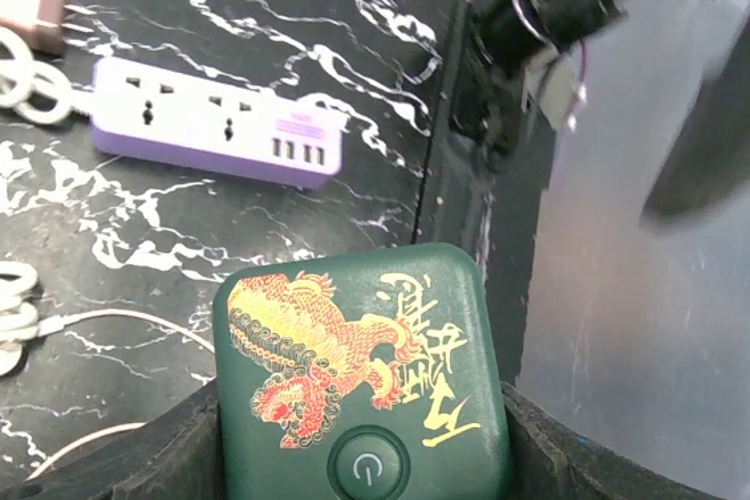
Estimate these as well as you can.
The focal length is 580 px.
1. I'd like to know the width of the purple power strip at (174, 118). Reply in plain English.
About 6 cm.
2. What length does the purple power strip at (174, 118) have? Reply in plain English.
I'd guess 16 cm.
